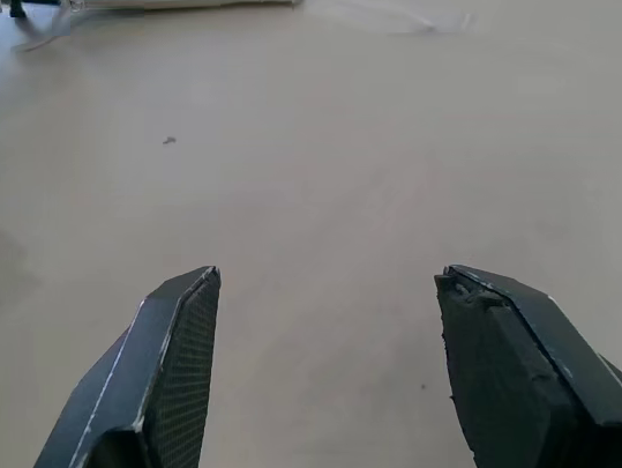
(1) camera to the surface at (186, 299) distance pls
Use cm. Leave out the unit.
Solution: 7.8
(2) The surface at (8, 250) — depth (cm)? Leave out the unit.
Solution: 23.4
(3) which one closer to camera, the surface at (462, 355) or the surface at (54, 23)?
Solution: surface at (462, 355)
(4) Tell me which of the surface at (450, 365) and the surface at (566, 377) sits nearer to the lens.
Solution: surface at (566, 377)
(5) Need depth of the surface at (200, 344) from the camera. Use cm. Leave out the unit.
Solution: 8.1
